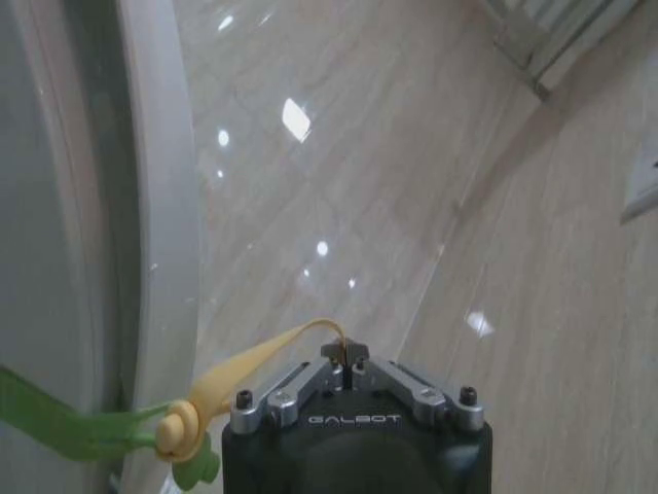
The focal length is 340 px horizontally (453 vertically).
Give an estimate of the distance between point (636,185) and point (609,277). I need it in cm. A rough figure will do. I get 12 cm.
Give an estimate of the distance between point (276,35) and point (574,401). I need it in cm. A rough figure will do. I get 106 cm.
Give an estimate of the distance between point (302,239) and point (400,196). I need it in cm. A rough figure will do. I get 35 cm.
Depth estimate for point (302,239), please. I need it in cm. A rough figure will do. Looks like 91 cm.
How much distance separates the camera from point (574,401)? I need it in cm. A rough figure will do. About 37 cm.
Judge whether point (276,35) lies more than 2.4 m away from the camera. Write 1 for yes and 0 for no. 0
